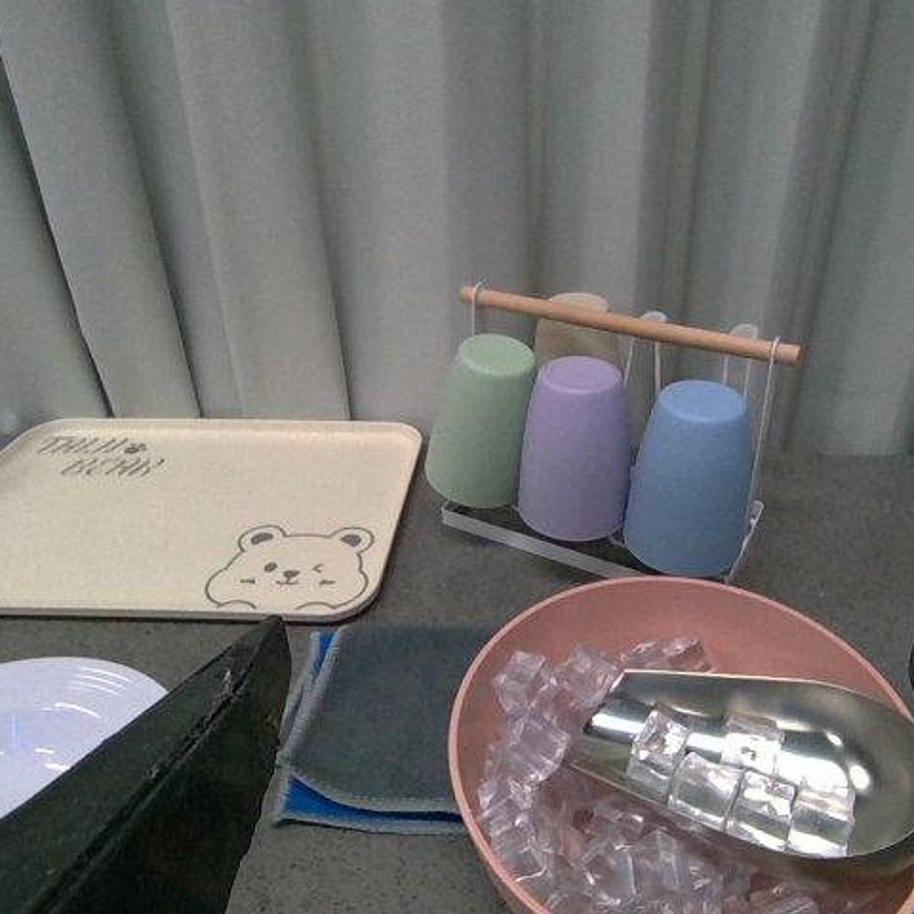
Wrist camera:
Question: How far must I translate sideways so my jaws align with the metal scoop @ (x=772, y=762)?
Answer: For the metal scoop @ (x=772, y=762): 0.096 meters right.

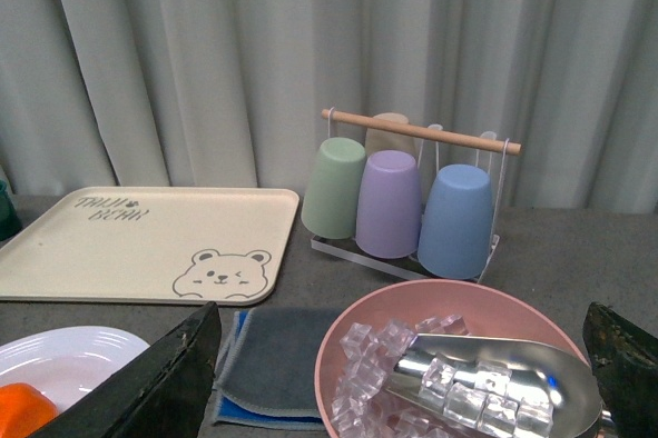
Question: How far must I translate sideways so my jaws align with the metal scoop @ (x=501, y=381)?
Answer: For the metal scoop @ (x=501, y=381): 0.096 meters right.

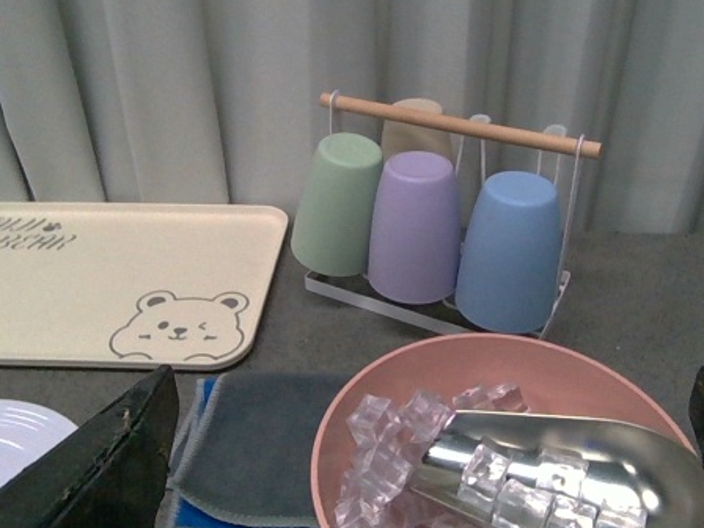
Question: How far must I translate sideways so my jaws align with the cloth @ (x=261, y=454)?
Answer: For the cloth @ (x=261, y=454): 0.083 meters left.

